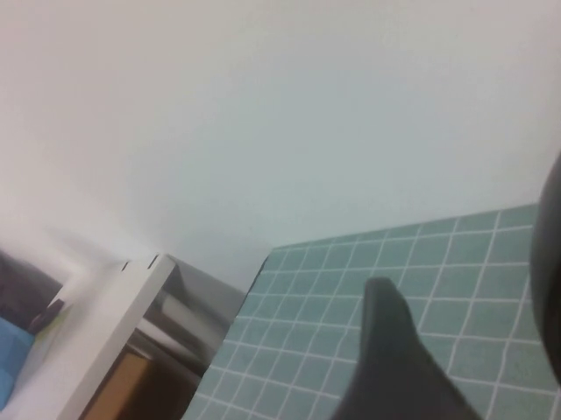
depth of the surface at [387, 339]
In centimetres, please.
8.8 centimetres
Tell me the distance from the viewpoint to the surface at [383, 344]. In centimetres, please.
8.6 centimetres
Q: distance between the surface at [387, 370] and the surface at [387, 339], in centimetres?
0.9 centimetres
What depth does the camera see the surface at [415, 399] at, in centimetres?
7.2 centimetres
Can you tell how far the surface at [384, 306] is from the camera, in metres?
0.100 metres
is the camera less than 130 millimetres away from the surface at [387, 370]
yes
